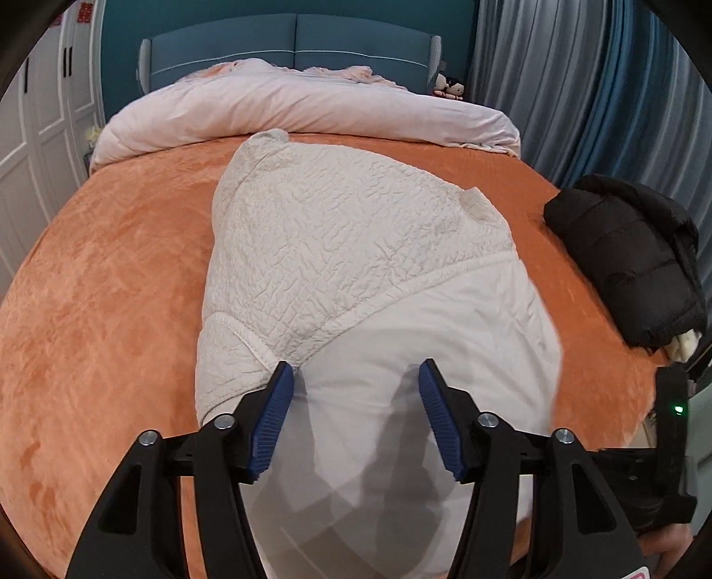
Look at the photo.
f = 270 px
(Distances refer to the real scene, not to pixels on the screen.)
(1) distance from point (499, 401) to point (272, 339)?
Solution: About 13.4cm apart.
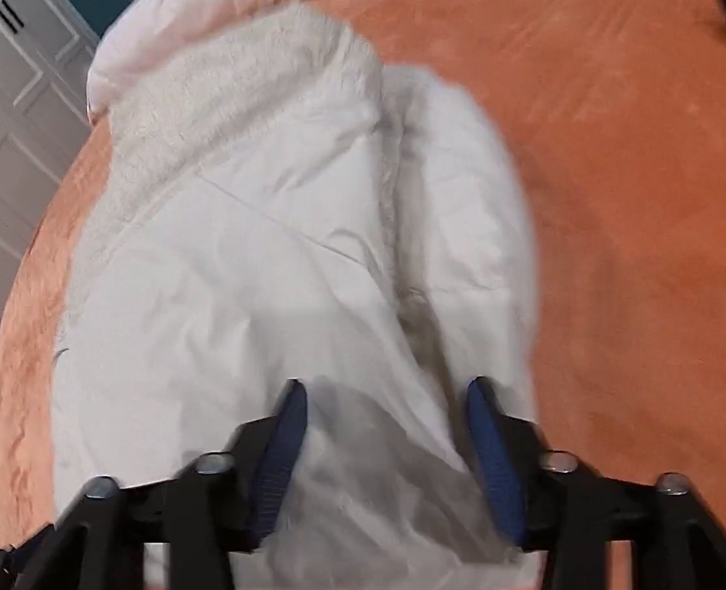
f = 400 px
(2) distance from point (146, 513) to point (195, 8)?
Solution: About 102.9cm apart.
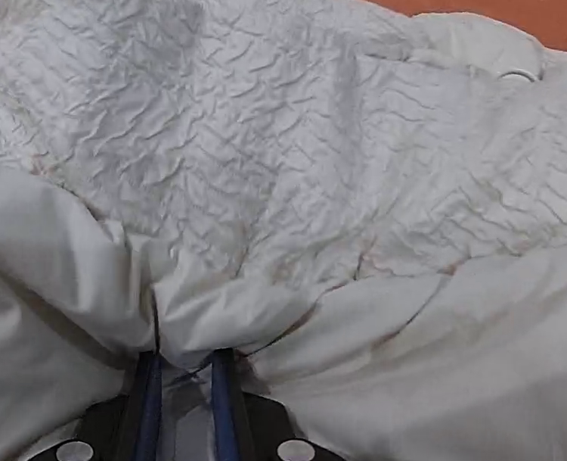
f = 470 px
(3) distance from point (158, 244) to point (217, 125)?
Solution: About 4.7cm apart.
